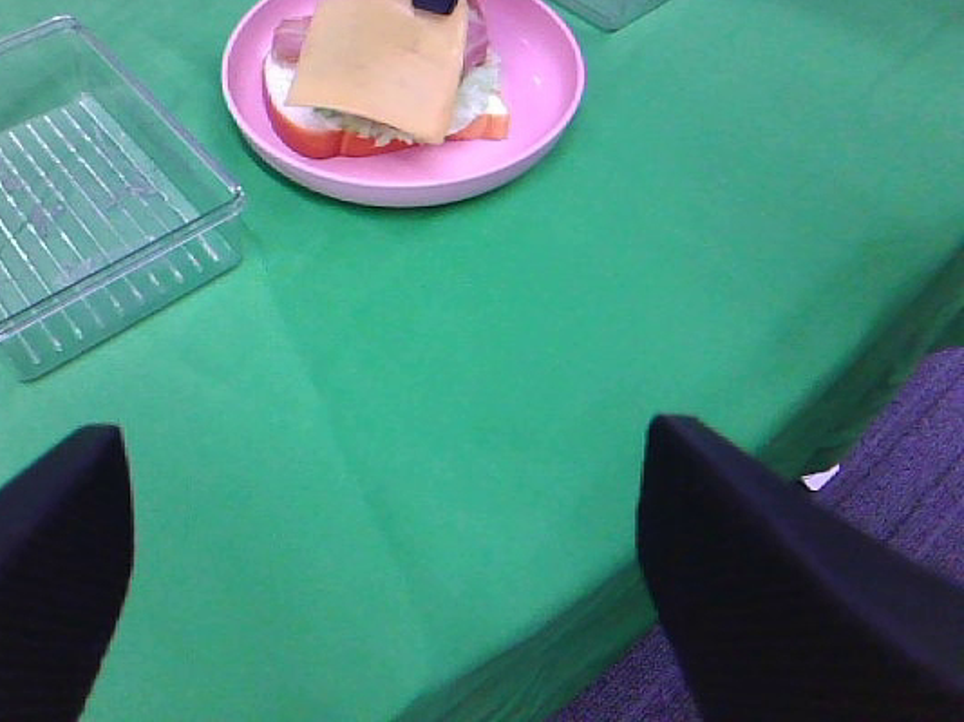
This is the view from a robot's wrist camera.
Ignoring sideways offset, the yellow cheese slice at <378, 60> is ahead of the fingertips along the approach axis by 39 centimetres.
